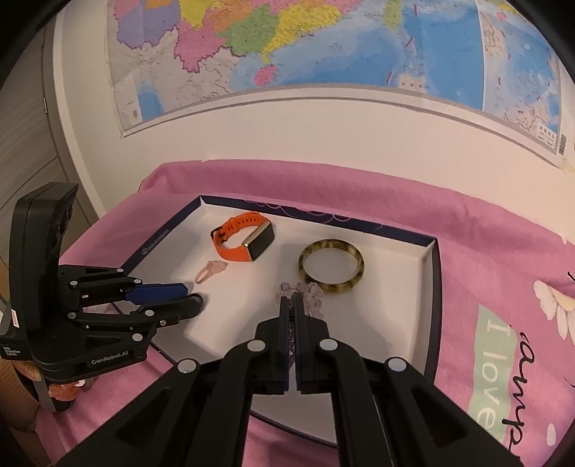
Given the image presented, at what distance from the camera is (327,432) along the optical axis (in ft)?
0.340

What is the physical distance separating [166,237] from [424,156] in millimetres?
337

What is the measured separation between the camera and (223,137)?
329mm

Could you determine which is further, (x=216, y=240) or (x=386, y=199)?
(x=386, y=199)

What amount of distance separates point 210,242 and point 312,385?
219 millimetres

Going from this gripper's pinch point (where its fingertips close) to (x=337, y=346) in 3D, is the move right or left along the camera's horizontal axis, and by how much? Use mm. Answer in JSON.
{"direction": "right", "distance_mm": 17}

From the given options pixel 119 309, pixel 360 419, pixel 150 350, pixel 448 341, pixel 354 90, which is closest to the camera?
pixel 360 419

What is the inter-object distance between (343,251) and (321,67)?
0.726 feet

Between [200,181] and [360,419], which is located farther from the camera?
[200,181]

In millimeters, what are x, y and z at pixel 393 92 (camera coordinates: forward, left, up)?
(183, -119, 177)

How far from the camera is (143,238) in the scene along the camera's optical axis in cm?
28.2

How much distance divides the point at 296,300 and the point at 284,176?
9.02 inches

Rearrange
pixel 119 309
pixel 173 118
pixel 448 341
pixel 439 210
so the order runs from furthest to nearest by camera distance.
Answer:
pixel 173 118 → pixel 439 210 → pixel 119 309 → pixel 448 341

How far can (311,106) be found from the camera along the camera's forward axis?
239mm

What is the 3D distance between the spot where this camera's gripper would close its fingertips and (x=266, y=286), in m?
0.072

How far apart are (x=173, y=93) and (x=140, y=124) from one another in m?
0.173

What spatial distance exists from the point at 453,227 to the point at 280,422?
0.916ft

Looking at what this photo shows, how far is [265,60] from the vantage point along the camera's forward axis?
0.212 metres

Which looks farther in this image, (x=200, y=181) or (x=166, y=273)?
(x=200, y=181)

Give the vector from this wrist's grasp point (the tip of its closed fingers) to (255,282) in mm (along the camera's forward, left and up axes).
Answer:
(73, 32, 5)

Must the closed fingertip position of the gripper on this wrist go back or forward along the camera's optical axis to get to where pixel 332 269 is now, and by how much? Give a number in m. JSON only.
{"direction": "forward", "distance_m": 0.073}

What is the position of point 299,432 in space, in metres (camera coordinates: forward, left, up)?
(0.088, -0.005, -0.099)

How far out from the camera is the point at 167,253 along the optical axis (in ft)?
0.797

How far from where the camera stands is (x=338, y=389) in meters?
0.056

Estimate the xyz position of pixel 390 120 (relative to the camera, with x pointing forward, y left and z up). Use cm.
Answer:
(20.8, -12.0, 15.1)

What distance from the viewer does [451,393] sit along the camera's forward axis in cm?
10.2

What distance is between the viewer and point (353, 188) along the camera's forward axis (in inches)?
10.49
